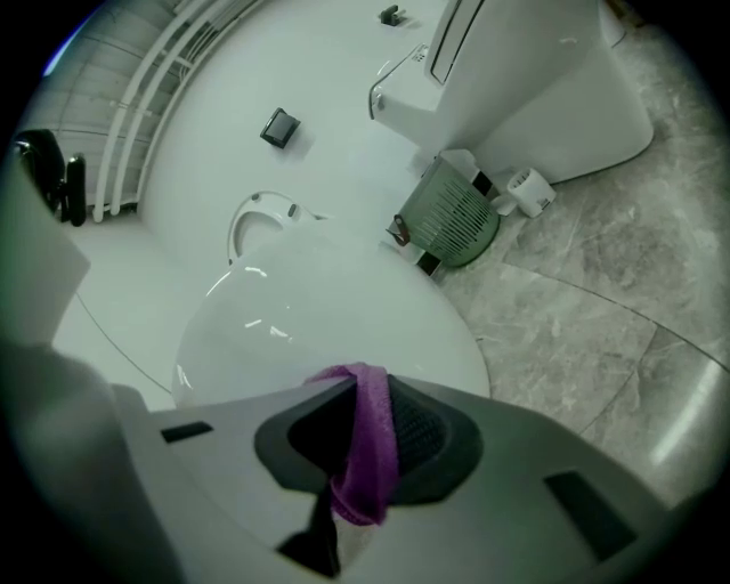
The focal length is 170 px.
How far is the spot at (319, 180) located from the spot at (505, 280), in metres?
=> It's about 0.862m.
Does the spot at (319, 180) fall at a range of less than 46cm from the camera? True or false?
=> false
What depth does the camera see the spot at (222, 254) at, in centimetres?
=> 87.8cm, roughly.
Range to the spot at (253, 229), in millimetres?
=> Estimated at 522mm.
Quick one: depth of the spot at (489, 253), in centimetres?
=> It's about 48.4cm away.
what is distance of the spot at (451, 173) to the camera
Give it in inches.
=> Its depth is about 17.6in.
